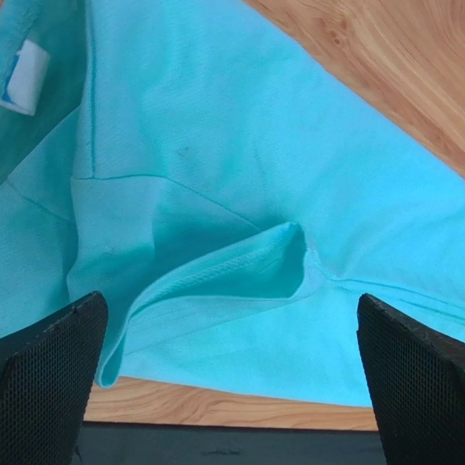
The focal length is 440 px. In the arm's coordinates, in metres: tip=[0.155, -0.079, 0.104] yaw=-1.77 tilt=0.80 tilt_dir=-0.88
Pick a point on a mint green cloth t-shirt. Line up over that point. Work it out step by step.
Mint green cloth t-shirt: pixel (251, 171)
Going straight down, the gripper lands at: (148, 248)
Error right in the picture: about 0.075 m
Error up in the picture: about 0.031 m
Picture right, in the arm's axes = (cos(yaw), sin(yaw)) = (cos(-1.77), sin(-1.77)) = (-0.198, -0.980)
Picture up, in the arm's axes = (-sin(yaw), cos(yaw)) = (0.980, -0.198)
Move = error right * picture right + error up * picture up = 0.075 * (-0.198, -0.980) + 0.031 * (0.980, -0.198) = (0.016, -0.080) m
Target = tip + move = (0.155, -0.079) + (0.016, -0.080) = (0.171, -0.159) m
Length of the move = sqrt(0.016^2 + (-0.080)^2) = 0.082 m
Lined up to begin with (within 0.02 m)? 0.082 >= 0.02, so no
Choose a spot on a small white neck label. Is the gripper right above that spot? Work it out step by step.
Small white neck label: pixel (24, 76)
Going straight down, the gripper lands at: (148, 248)
Error right in the picture: about -0.043 m
Error up in the picture: about 0.077 m
Picture right, in the arm's axes = (cos(yaw), sin(yaw)) = (cos(-1.77), sin(-1.77)) = (-0.198, -0.980)
Picture up, in the arm's axes = (-sin(yaw), cos(yaw)) = (0.980, -0.198)
Move = error right * picture right + error up * picture up = -0.043 * (-0.198, -0.980) + 0.077 * (0.980, -0.198) = (0.084, 0.027) m
Target = tip + move = (0.155, -0.079) + (0.084, 0.027) = (0.239, -0.052) m
Length of the move = sqrt(0.084^2 + 0.027^2) = 0.088 m
Lined up (within 0.02 m)? 0.088 >= 0.02, so no
